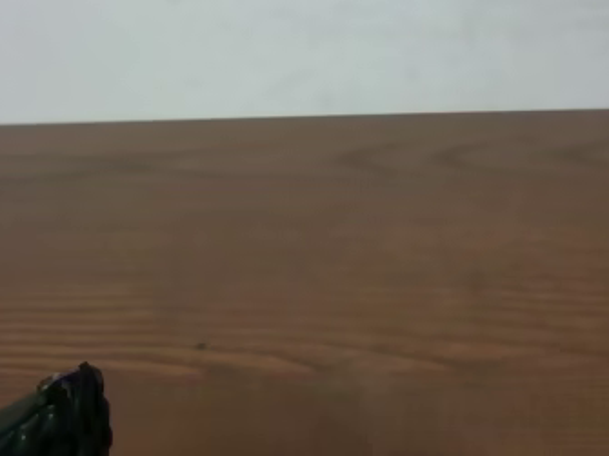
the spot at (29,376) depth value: 0.348m.
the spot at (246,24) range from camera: 0.566m.
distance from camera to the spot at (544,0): 0.519m.
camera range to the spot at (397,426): 0.288m.
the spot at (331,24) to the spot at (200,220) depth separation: 0.092m.
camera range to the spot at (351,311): 0.360m.
